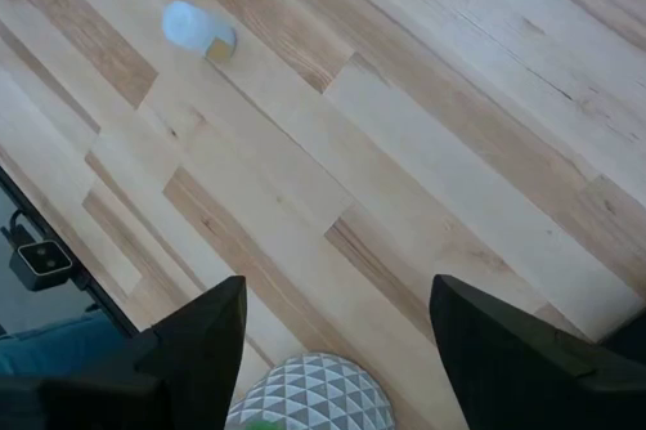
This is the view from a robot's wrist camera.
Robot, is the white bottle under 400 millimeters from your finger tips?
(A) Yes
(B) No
A
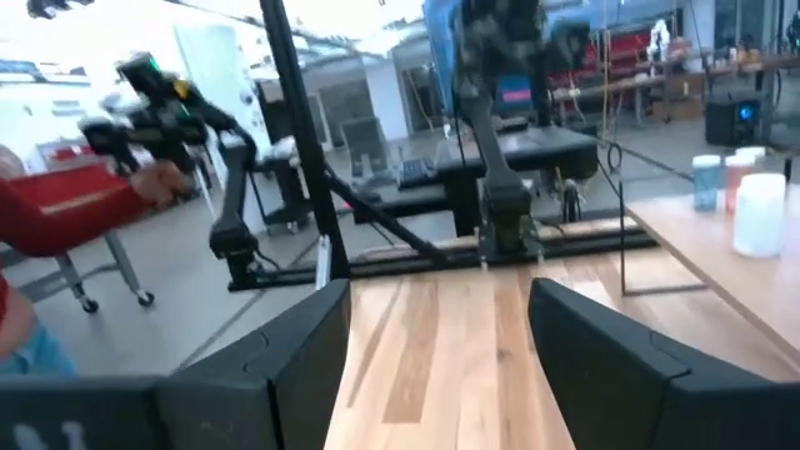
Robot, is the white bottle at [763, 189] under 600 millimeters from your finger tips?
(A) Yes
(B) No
A
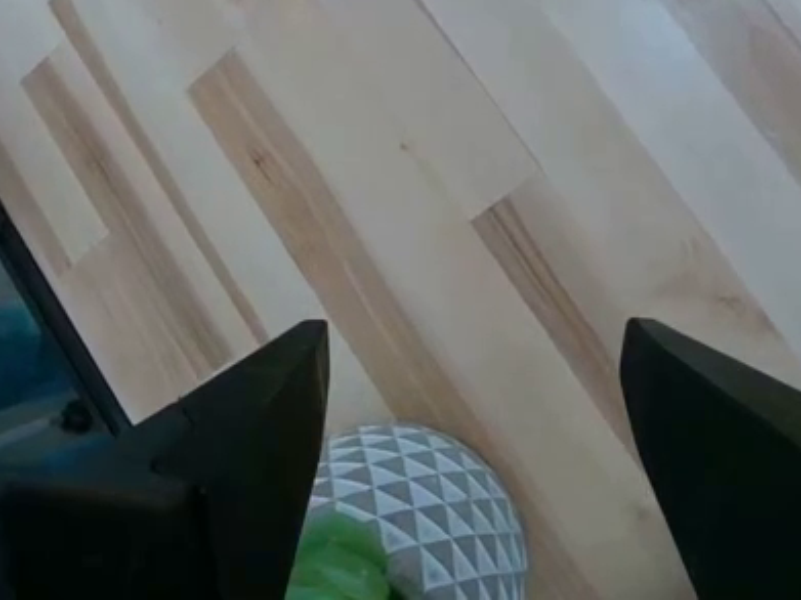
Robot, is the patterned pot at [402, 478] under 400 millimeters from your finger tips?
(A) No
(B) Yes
B
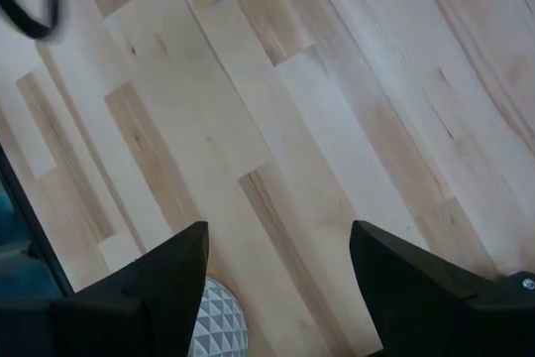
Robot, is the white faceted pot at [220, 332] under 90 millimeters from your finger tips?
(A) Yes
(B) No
B
